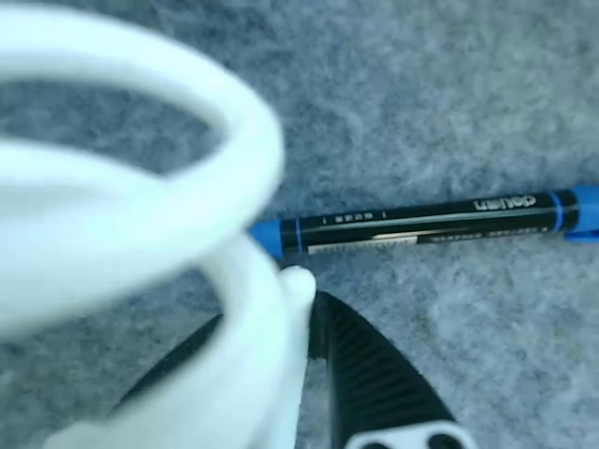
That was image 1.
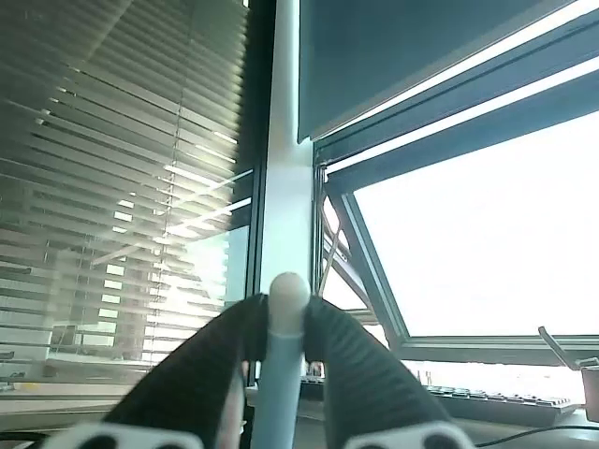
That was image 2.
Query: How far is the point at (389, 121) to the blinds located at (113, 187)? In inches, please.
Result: 22
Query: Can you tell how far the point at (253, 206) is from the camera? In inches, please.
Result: 35
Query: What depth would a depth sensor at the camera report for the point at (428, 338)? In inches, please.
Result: 38
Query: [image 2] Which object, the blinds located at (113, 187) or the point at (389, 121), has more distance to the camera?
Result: point at (389, 121)
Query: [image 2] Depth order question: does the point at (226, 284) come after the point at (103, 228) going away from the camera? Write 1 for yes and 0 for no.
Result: 1
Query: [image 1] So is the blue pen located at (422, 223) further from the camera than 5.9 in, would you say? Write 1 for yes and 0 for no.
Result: 0
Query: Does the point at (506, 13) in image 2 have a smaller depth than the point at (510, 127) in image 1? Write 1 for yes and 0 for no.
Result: 0
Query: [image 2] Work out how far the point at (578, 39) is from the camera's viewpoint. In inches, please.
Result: 26
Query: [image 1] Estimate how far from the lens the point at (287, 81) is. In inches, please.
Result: 4
